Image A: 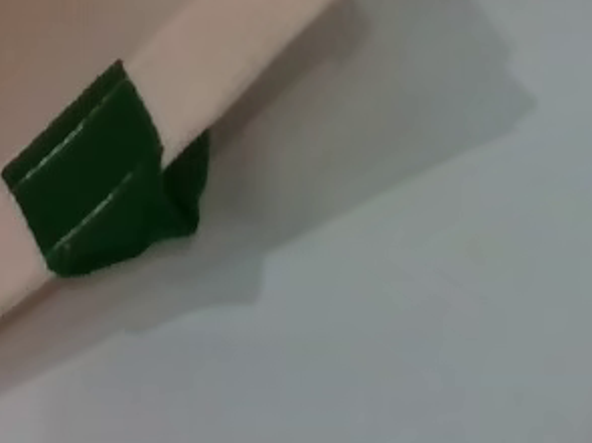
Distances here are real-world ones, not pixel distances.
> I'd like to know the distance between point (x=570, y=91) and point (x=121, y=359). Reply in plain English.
That's roughly 11.3 cm.
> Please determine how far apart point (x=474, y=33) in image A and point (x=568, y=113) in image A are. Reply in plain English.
I'd say 3.2 cm.
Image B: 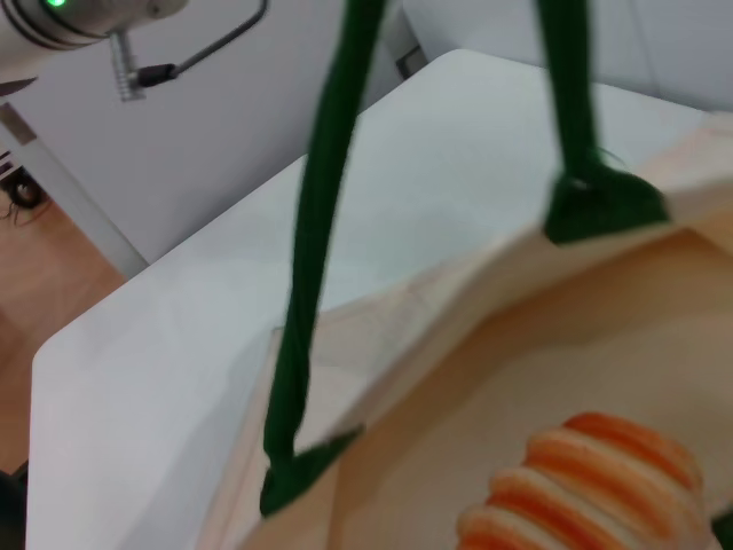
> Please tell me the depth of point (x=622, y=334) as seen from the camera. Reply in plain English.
Depth: 36.4 cm.
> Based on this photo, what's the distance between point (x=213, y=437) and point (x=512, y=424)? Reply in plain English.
~22.0 cm
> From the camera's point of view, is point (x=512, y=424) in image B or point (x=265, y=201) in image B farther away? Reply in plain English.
Point (x=265, y=201) in image B, I'd say.
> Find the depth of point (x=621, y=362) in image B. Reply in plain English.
Estimated at 35.3 cm.
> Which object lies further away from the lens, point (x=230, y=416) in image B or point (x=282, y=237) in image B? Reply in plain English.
Point (x=282, y=237) in image B is the more distant one.
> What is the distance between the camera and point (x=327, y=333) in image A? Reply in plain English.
25.1 cm or so.
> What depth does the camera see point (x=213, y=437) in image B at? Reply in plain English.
Somewhere near 48.0 cm.
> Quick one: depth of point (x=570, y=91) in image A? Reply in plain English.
26.3 cm, roughly.
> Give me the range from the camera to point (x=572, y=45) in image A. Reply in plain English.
Roughly 26.9 cm from the viewpoint.
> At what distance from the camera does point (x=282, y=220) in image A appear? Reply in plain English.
That's 26.8 cm.
